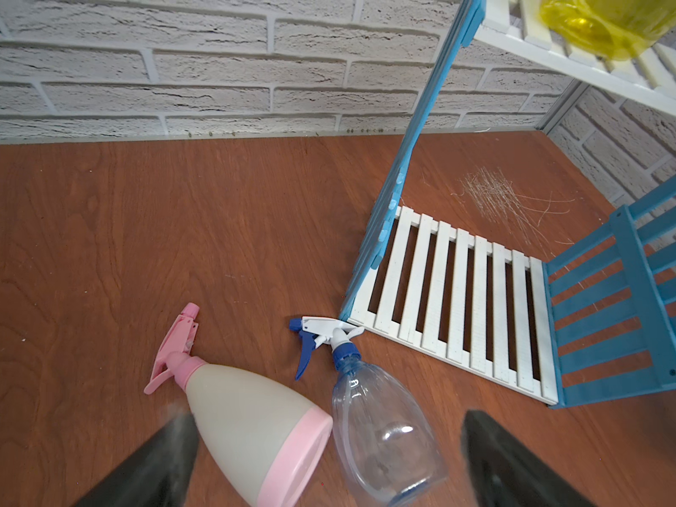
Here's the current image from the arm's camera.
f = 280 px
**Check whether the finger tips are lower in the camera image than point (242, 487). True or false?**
false

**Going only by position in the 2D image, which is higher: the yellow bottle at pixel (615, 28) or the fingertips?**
the yellow bottle at pixel (615, 28)

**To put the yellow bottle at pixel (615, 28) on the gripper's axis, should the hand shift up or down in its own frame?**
up

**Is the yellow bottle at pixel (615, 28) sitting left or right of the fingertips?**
right

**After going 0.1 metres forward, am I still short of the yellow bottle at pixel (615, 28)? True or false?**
true

